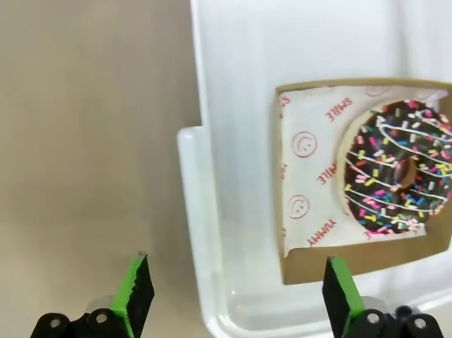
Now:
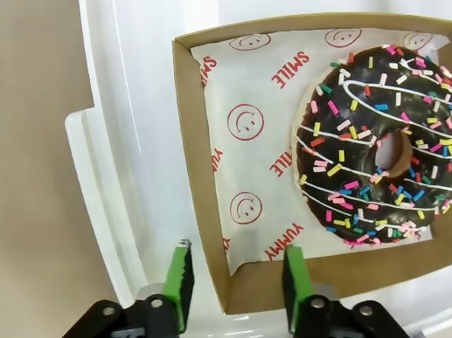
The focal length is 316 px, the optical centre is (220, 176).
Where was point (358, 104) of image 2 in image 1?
[388, 140]
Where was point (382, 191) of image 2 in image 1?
[397, 197]
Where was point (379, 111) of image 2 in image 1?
[400, 145]
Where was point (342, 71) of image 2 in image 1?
[378, 117]
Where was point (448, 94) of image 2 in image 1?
[444, 134]
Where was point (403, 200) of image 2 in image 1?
[410, 203]
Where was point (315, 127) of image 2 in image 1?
[359, 153]
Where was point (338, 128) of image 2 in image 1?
[374, 155]
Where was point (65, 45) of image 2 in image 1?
[163, 69]
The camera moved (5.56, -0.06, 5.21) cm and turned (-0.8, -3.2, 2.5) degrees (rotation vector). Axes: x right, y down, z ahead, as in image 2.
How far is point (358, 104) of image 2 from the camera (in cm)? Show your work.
Match in image 1: (388, 140)
Lens distortion: too large to triangulate
Depth ≈ 11.3 cm
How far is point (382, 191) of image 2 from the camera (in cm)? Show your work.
Match in image 1: (397, 197)
Lens distortion: too large to triangulate
Depth ≈ 12.6 cm
